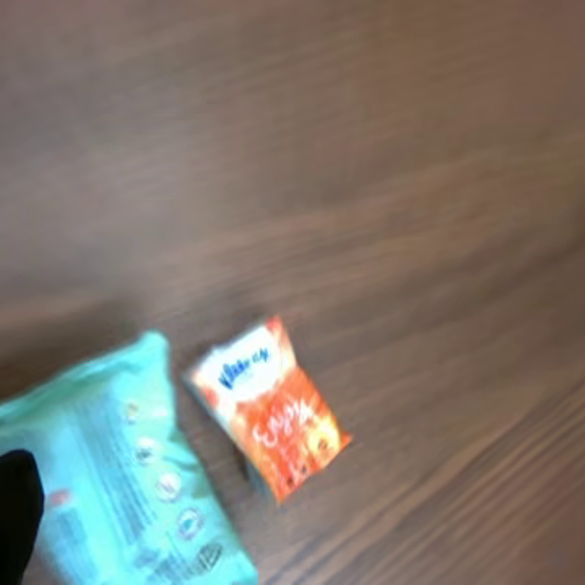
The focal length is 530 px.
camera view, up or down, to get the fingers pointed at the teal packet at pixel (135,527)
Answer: Down
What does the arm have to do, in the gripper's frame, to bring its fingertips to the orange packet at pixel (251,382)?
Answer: Left by 2.6cm, then down by 6.6cm, then forward by 12.2cm
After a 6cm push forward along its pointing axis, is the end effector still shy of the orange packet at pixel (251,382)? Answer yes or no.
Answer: Yes
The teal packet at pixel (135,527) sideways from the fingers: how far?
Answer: Left by 7.1cm
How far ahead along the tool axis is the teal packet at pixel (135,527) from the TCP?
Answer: 7.8cm
